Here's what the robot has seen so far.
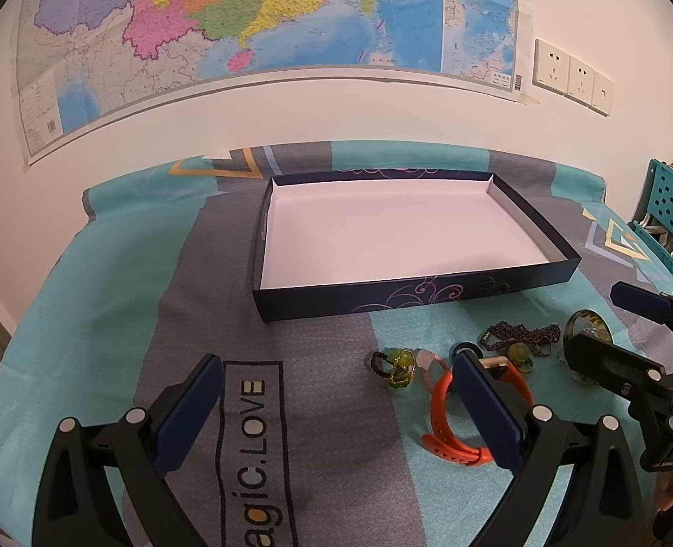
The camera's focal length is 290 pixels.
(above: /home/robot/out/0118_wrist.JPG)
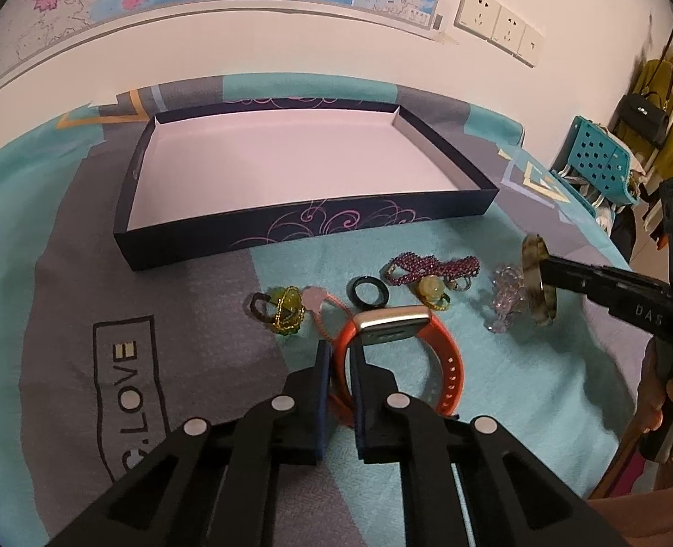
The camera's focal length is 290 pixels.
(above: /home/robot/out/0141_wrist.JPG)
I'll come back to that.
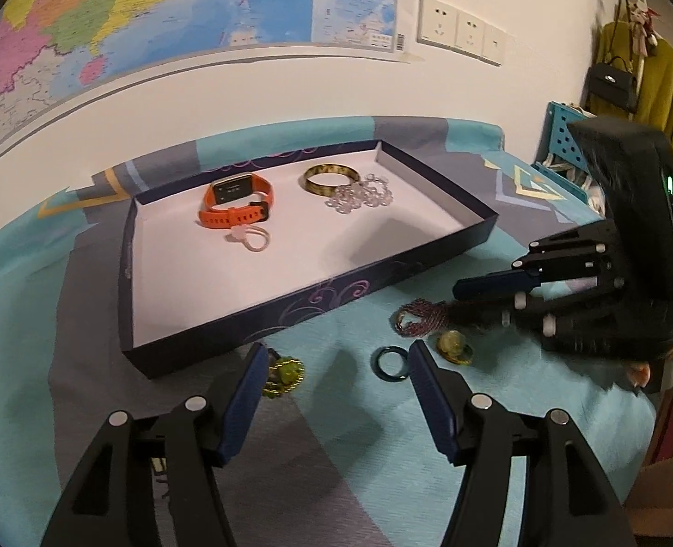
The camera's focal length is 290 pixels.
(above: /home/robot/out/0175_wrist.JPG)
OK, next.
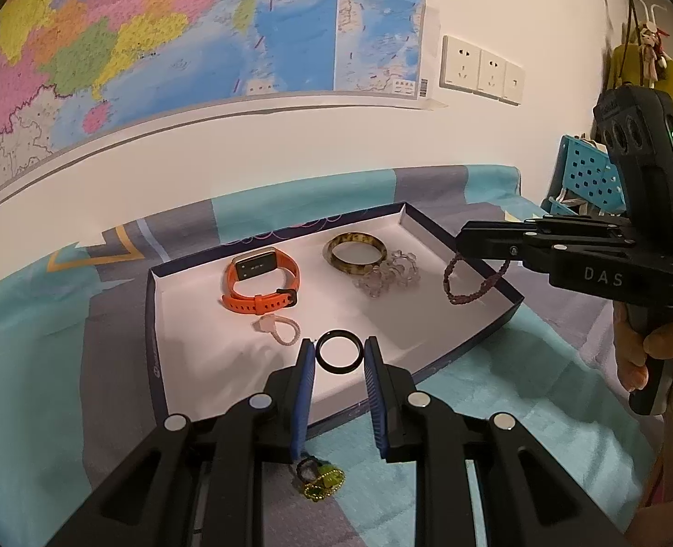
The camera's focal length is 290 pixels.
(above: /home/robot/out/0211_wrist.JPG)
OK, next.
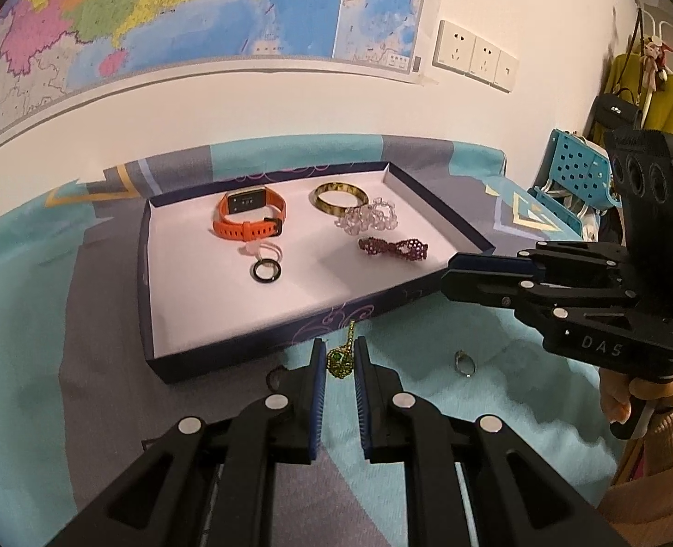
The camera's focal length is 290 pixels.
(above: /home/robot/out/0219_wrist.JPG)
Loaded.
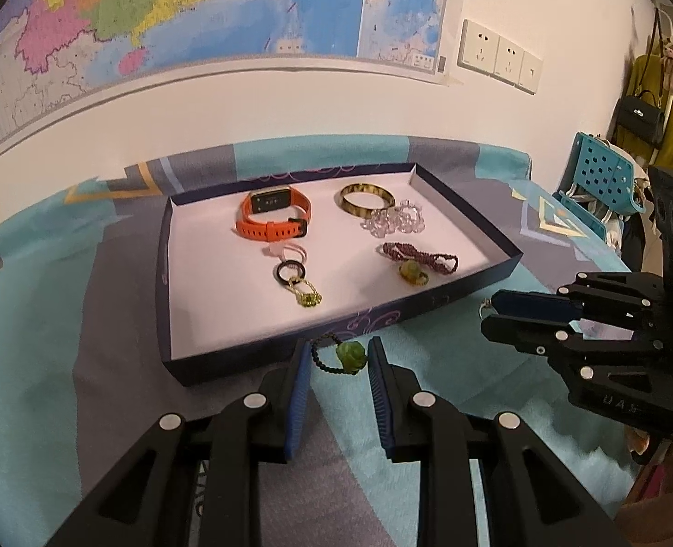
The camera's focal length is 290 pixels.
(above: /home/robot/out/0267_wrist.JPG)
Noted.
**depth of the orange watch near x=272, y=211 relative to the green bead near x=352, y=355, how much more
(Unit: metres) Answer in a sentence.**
That's about 0.157 metres.

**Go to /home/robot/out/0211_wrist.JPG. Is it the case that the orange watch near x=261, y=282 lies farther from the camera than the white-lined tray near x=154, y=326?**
yes

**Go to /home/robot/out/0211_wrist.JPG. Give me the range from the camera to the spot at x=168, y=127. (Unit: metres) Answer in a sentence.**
The camera is 0.235 metres from the spot at x=168, y=127.

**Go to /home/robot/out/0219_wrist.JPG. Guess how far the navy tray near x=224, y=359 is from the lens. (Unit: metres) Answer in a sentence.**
It's 0.154 metres away.

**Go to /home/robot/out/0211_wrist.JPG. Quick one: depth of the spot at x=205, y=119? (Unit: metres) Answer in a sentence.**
I'd estimate 0.251 metres.

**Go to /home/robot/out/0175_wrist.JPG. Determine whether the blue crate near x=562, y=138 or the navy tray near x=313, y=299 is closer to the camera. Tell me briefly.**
the navy tray

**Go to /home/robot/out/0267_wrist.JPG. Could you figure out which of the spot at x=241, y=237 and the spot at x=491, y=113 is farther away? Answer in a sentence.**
The spot at x=491, y=113 is the more distant one.

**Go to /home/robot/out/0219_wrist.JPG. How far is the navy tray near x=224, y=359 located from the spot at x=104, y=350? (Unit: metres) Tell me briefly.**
Somewhere around 0.101 metres.

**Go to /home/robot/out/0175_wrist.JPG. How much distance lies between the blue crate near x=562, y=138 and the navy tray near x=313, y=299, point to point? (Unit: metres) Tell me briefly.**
Roughly 0.925 metres in a straight line.

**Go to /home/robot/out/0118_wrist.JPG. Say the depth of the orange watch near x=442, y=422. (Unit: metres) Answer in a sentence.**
Its depth is about 0.123 metres.

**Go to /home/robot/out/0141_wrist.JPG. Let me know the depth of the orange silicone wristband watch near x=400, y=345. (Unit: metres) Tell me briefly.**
About 0.147 metres.

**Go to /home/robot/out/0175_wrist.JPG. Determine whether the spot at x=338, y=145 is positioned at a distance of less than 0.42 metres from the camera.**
yes

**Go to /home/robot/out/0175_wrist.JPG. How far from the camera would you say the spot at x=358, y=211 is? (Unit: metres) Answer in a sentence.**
I'd estimate 0.261 metres.

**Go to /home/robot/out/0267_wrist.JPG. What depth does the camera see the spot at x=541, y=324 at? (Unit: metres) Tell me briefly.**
Depth: 0.121 metres.

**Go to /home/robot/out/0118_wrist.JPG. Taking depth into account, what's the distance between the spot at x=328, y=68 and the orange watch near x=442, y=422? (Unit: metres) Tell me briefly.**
Somewhere around 0.399 metres.

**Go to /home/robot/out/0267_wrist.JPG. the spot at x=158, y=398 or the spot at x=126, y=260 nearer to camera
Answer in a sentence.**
The spot at x=158, y=398 is in front.

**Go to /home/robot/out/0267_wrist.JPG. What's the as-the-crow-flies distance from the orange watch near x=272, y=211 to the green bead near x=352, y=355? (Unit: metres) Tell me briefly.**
About 0.199 metres.

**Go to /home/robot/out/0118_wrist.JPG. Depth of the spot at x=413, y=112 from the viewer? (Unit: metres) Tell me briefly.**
0.354 metres, roughly.

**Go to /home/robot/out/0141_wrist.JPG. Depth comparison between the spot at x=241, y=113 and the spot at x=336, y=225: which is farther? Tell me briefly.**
Probably the spot at x=241, y=113.

